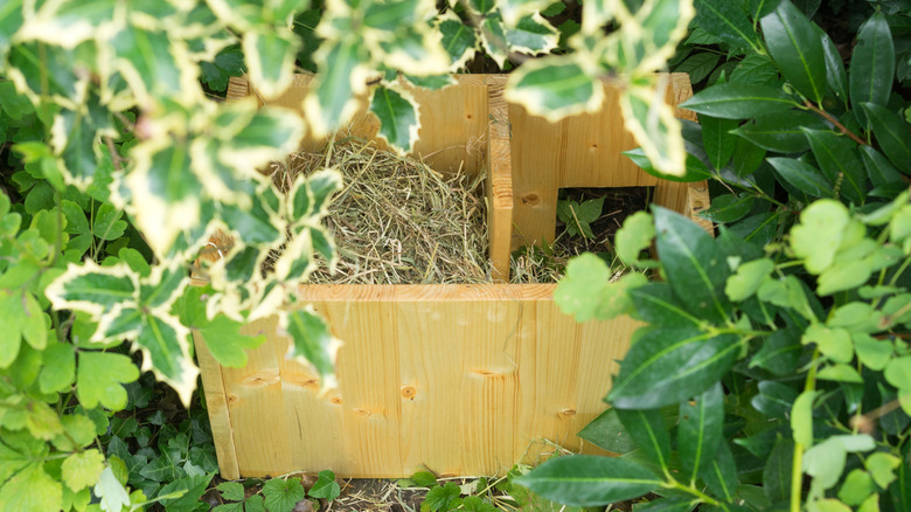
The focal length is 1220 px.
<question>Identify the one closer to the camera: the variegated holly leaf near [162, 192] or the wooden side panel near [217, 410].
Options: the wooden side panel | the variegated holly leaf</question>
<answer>the variegated holly leaf</answer>
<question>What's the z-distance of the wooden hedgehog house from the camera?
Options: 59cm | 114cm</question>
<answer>114cm</answer>
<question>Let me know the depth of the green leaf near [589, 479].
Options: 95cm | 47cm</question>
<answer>95cm</answer>
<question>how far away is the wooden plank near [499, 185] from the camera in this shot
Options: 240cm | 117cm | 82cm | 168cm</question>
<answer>117cm</answer>
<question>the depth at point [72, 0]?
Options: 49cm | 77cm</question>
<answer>77cm</answer>
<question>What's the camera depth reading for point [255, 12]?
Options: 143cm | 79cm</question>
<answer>79cm</answer>
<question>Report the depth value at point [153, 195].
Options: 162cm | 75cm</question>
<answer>75cm</answer>
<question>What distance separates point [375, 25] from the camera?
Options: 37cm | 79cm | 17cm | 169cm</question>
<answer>79cm</answer>
